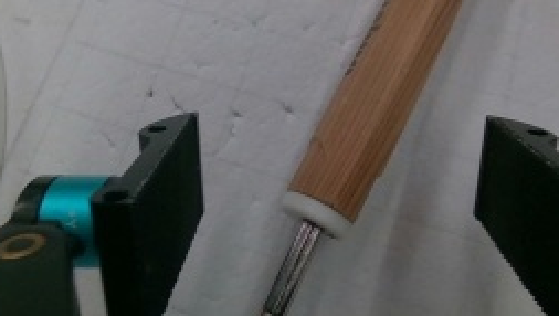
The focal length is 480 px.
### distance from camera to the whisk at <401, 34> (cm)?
11.1 cm.

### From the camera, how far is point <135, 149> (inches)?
5.2 in.

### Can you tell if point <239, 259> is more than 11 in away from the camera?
No.

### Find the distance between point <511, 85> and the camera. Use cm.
12.9 cm.

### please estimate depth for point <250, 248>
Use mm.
123 mm.

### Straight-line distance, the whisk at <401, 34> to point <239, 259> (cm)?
6.8 cm.

